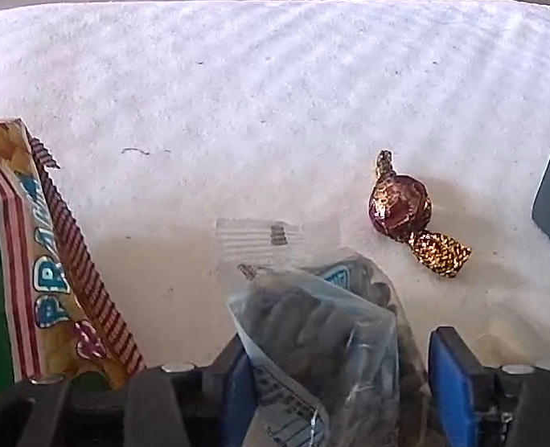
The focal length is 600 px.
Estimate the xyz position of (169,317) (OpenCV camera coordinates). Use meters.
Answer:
(-0.035, 0.031, 0.196)

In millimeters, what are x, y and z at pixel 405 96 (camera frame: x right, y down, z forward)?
(70, -69, 317)

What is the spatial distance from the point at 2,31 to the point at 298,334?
30.3cm

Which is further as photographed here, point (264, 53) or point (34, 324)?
point (264, 53)

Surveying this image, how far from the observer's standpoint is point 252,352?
5.08 inches

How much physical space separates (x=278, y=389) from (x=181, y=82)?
0.21m

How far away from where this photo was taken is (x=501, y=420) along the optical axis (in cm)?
9.8

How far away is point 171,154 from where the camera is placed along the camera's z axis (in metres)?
0.26

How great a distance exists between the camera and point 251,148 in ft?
0.88

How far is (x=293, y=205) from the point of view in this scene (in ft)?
0.80

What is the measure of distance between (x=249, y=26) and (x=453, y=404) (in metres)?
0.30

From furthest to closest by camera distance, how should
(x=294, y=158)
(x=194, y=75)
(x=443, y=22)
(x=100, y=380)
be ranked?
1. (x=443, y=22)
2. (x=194, y=75)
3. (x=294, y=158)
4. (x=100, y=380)

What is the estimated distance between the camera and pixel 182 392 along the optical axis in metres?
0.10

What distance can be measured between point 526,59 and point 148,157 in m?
0.27

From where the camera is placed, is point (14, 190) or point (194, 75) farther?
point (194, 75)

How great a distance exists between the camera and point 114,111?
28.1 cm

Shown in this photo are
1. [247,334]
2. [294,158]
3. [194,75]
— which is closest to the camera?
[247,334]

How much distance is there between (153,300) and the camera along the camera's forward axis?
200mm

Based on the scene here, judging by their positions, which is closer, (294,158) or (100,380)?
(100,380)

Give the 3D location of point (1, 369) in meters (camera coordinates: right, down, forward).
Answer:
(-0.070, 0.037, 0.137)

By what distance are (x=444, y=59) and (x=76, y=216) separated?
246 millimetres

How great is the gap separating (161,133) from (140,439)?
20.3cm

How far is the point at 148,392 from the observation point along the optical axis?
99mm
